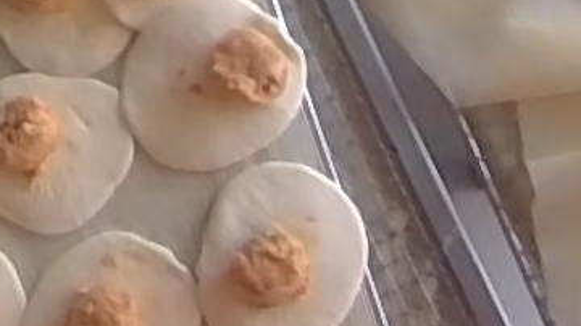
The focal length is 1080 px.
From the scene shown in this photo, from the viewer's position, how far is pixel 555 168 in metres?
0.607

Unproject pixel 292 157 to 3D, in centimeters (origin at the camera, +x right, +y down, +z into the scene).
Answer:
(0.1, -0.3, 61.0)

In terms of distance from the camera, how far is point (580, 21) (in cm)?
59.6

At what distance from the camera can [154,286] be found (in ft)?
1.939

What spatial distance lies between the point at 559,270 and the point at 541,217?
3.1 cm

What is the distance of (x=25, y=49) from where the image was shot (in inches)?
23.54

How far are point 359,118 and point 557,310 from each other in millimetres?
151

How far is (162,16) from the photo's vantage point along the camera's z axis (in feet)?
1.957

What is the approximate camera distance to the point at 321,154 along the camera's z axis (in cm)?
60.8

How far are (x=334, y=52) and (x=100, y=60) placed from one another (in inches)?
5.17

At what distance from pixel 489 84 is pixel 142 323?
232 millimetres

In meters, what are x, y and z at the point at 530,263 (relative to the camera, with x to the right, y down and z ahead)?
(0.130, 0.055, 0.601)

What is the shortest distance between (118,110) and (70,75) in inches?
1.32

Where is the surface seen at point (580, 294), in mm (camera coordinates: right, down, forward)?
(159, 72, 609)

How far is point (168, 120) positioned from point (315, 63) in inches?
3.49

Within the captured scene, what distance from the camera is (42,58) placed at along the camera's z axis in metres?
0.598

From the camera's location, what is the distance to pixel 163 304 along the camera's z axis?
23.28 inches

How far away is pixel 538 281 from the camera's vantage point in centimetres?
59.9
